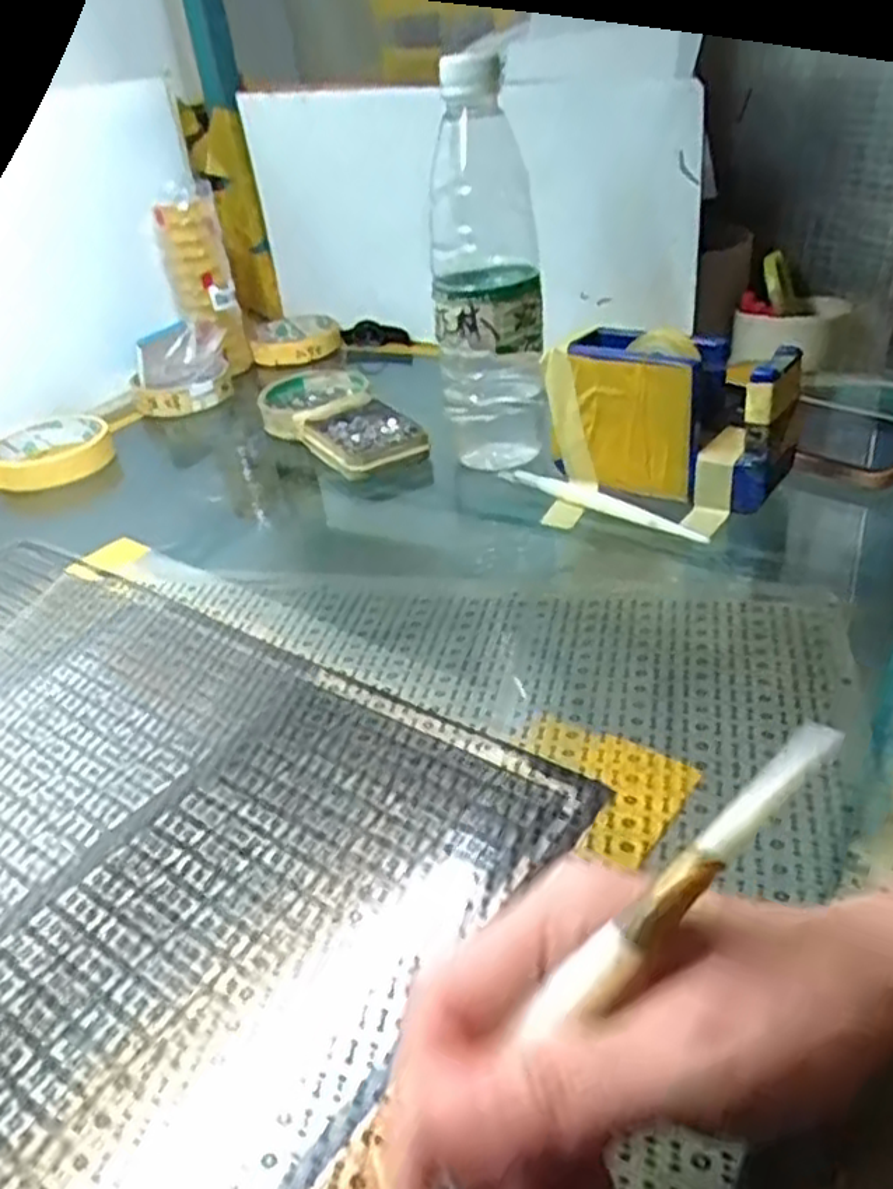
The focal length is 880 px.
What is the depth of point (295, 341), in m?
0.81
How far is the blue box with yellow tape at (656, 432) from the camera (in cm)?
50.2
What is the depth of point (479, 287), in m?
0.49
